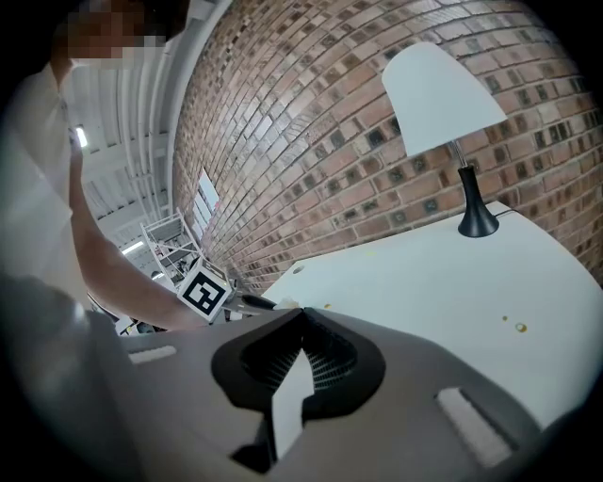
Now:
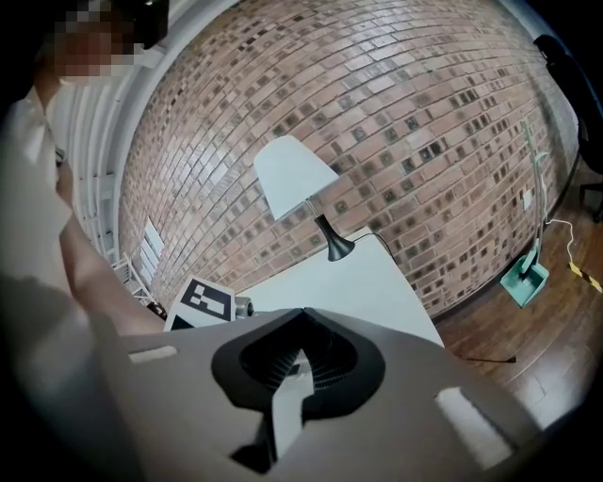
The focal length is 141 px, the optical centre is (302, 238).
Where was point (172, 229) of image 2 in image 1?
[230, 178]
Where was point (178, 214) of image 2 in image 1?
[238, 160]
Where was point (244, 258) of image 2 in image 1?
[320, 217]
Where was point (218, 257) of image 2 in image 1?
[283, 213]
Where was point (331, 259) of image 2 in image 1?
[466, 234]
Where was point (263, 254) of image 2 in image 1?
[348, 215]
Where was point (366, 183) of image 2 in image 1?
[502, 145]
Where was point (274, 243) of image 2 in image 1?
[370, 201]
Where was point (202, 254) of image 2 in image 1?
[263, 209]
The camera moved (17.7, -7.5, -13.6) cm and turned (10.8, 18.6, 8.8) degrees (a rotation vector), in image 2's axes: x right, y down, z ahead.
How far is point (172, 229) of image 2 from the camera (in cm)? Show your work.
Same point in image 1: (230, 178)
Lens distortion: too large to triangulate
Depth by eye ≈ 75.8 cm
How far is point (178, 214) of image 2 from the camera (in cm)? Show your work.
Same point in image 1: (238, 160)
Lens distortion: too large to triangulate
Depth by eye ≈ 69.9 cm
